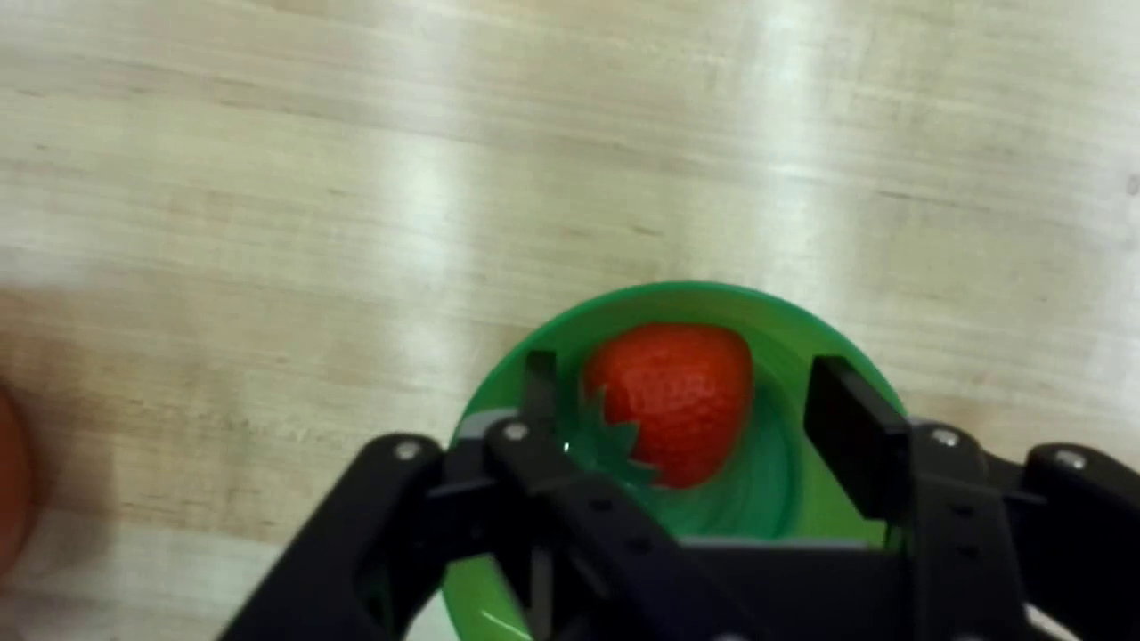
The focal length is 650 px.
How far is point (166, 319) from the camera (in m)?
0.201
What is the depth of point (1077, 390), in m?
0.204
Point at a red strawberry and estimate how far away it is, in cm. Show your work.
Pixel: (671, 370)
Edge pixels: (635, 328), (730, 454)
Span in the image = sqrt((730 - 635)**2 + (454 - 328)**2) = 158 px
True span ~ 4.3 cm
Depth = focal length * true span / span in the image = 650 * 4.3 / 158 = 17.7 cm
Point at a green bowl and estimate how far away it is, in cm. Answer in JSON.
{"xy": [773, 497], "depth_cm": 19.3}
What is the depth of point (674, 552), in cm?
8.3
